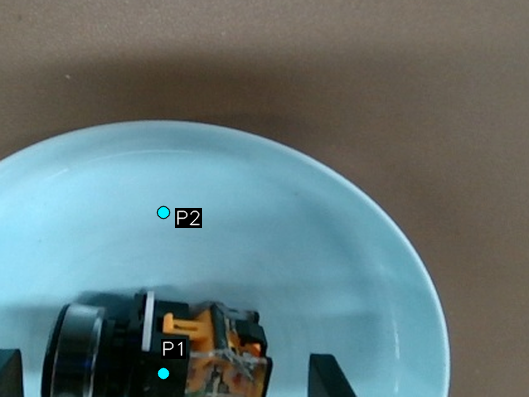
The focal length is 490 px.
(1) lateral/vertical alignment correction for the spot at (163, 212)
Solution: 0.2 centimetres to the left, then 5.2 centimetres up.
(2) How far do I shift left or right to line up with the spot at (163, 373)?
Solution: 0.1 centimetres to the left.
